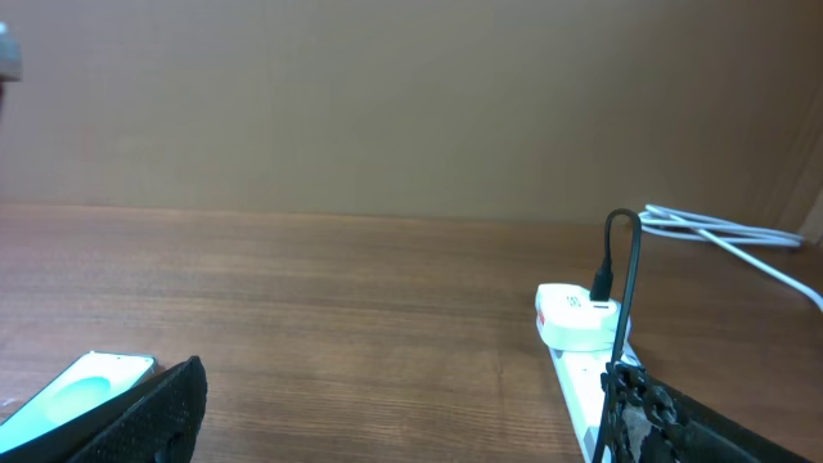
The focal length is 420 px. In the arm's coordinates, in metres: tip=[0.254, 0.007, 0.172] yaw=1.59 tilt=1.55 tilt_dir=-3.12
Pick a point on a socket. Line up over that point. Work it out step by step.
Socket: at (576, 319)
Going straight down, the gripper lands: below the image
Error right in the image ~ 0.139 m
Error up in the image ~ 0.204 m
Image right, in the arm's axes = (cos(yaw), sin(yaw)) = (cos(1.59), sin(1.59)) = (-0.019, 1.000)
Image up, in the arm's axes = (-sin(yaw), cos(yaw)) = (-1.000, -0.019)
Move = error right * image right + error up * image up = 0.139 * (-0.019, 1.000) + 0.204 * (-1.000, -0.019) = (-0.207, 0.135) m
Goal = tip + move = (0.254, 0.007) + (-0.207, 0.135) = (0.047, 0.142) m
Length of the move = sqrt((-0.207)**2 + 0.135**2) = 0.247 m
Already lined up (within 0.02 m)? 0.247 >= 0.02, so no
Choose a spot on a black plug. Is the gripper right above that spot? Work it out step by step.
Black plug: at (602, 282)
Going straight down, the gripper lands: below the image
Error right in the image ~ 0.163 m
Error up in the image ~ 0.225 m
Image right, in the arm's axes = (cos(yaw), sin(yaw)) = (cos(1.59), sin(1.59)) = (-0.019, 1.000)
Image up, in the arm's axes = (-sin(yaw), cos(yaw)) = (-1.000, -0.019)
Move = error right * image right + error up * image up = 0.163 * (-0.019, 1.000) + 0.225 * (-1.000, -0.019) = (-0.228, 0.159) m
Goal = tip + move = (0.254, 0.007) + (-0.228, 0.159) = (0.026, 0.166) m
Length of the move = sqrt((-0.228)**2 + 0.159**2) = 0.278 m
Lined up (within 0.02 m)? 0.278 >= 0.02, so no
